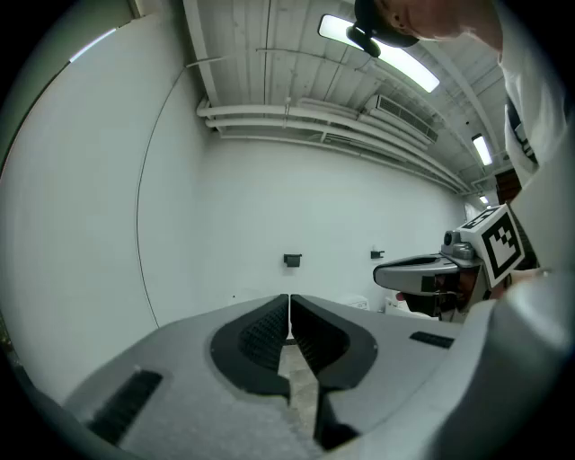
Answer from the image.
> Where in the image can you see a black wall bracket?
<291, 260>
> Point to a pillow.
Not in frame
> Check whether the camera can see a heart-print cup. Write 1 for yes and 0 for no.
0
